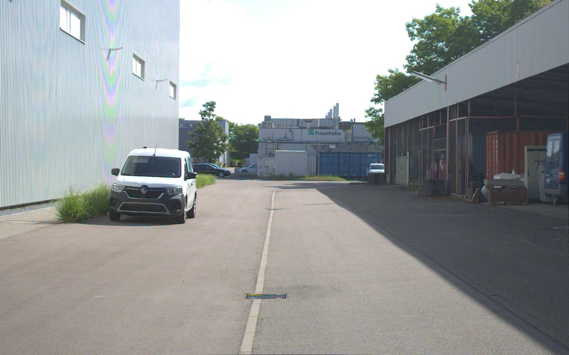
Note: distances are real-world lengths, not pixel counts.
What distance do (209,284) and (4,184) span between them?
45.2 ft

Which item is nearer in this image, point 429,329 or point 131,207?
point 429,329

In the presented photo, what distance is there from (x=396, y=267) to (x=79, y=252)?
5139 mm

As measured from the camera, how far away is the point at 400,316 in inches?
396

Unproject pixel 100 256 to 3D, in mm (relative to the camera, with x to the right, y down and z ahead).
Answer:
(-2867, 1283, 15964)

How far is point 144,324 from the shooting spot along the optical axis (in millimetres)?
9622

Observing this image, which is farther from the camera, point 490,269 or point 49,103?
point 49,103

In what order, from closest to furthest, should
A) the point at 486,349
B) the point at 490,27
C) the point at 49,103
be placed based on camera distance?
1. the point at 486,349
2. the point at 49,103
3. the point at 490,27

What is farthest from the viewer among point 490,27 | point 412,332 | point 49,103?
point 490,27

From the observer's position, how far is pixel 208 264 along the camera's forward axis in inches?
610

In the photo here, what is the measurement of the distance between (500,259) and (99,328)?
7.82 m

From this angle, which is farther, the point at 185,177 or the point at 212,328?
the point at 185,177

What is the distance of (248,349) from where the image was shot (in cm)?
861

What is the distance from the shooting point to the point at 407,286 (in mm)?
12486

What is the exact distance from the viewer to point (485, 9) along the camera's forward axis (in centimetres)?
7678

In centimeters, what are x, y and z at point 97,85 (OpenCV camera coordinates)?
(-680, -322, 3728)

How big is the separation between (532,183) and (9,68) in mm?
17253

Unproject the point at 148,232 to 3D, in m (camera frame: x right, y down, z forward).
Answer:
(-2.78, 1.22, 20.98)

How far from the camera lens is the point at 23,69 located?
88.3 feet

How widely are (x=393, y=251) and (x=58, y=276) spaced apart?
6329 millimetres

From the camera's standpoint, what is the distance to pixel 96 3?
121 ft

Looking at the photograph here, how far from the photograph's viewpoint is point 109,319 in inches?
390

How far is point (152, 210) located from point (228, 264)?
27.5 ft
